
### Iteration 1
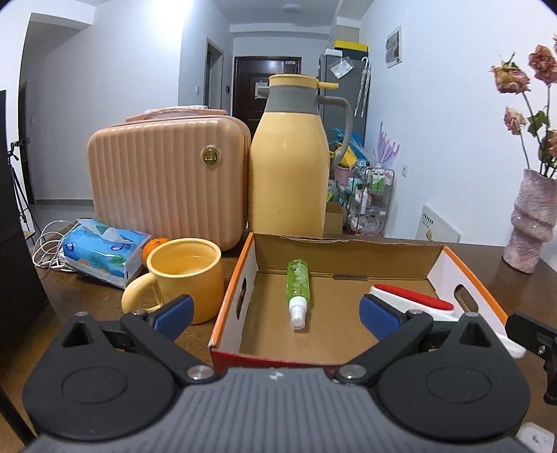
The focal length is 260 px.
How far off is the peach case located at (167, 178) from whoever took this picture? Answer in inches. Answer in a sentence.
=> In this image, the depth of the peach case located at (167, 178) is roughly 15.4 in.
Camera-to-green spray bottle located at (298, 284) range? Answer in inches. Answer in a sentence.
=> The green spray bottle located at (298, 284) sits 13.3 in from the camera.
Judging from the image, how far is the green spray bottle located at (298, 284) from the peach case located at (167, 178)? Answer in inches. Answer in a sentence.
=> In the real scene, the green spray bottle located at (298, 284) and the peach case located at (167, 178) are separated by 10.4 in, point to point.

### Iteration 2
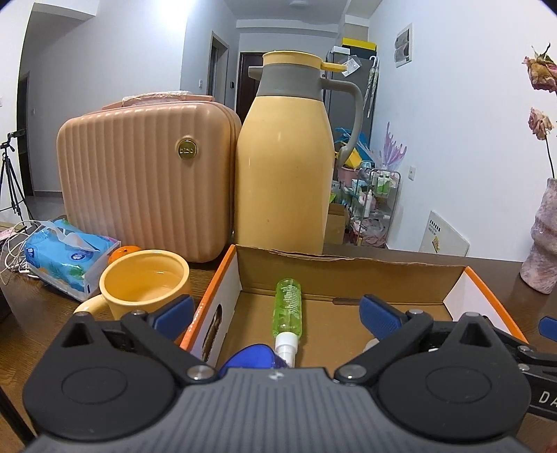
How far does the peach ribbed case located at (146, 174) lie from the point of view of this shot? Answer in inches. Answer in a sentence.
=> Seen from the camera, the peach ribbed case located at (146, 174) lies at a depth of 12.3 in.

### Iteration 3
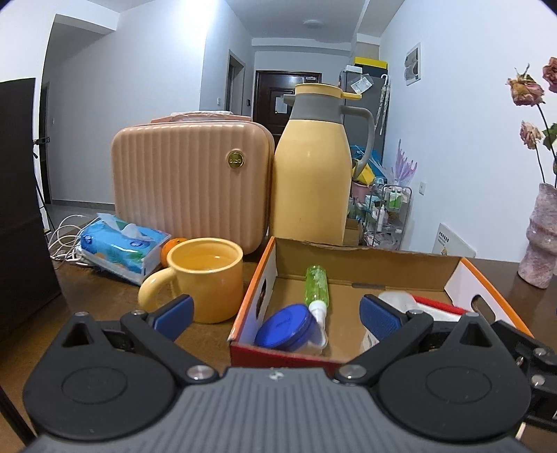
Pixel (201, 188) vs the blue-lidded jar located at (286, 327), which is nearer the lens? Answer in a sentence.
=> In the depth comparison of pixel (201, 188) and the blue-lidded jar located at (286, 327), the closer one is the blue-lidded jar located at (286, 327).
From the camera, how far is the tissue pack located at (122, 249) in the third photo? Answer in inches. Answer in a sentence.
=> The tissue pack located at (122, 249) in the third photo appears at a camera distance of 13.2 in.
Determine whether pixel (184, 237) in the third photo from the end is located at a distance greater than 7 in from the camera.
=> Yes
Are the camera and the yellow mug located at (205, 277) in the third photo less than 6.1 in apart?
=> No
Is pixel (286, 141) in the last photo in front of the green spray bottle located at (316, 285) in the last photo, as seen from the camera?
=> No
